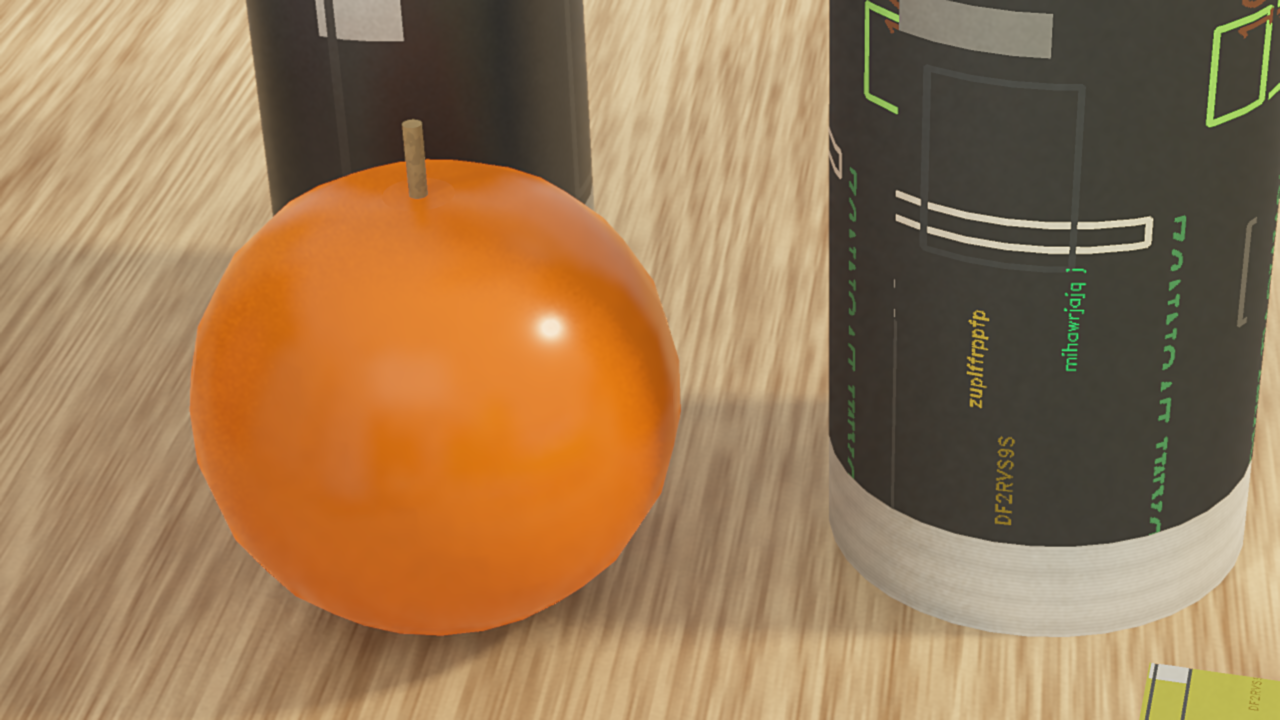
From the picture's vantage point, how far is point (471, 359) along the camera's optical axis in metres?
0.31

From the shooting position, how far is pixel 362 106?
37.0cm

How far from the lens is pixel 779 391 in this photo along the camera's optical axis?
0.40 metres

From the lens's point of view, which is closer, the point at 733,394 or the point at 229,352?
the point at 229,352

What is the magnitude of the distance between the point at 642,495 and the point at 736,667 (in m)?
0.03

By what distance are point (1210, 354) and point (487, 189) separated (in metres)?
0.10

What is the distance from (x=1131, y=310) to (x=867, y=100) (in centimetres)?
4.2

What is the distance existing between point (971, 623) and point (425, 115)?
0.356 feet

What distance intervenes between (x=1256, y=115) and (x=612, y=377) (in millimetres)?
87

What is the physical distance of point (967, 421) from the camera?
328mm

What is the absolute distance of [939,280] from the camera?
1.049 feet

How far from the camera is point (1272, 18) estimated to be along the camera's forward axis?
0.31m

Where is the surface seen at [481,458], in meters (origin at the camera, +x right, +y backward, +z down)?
(-0.020, -0.312, 0.012)

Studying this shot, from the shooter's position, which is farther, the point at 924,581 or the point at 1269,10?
the point at 924,581

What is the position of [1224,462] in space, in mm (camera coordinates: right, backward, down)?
(79, -338, 14)

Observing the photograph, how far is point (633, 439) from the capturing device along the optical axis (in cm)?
32.5

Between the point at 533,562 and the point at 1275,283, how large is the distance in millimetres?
162

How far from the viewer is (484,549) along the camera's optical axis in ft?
1.04

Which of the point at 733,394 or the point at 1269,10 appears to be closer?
the point at 1269,10

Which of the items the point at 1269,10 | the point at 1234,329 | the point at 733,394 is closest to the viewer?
the point at 1269,10

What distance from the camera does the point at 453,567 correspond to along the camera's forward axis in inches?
12.54

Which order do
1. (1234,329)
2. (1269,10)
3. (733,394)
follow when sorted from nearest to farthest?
1. (1269,10)
2. (1234,329)
3. (733,394)

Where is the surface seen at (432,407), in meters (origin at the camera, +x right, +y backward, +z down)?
(-0.026, -0.310, 0.006)
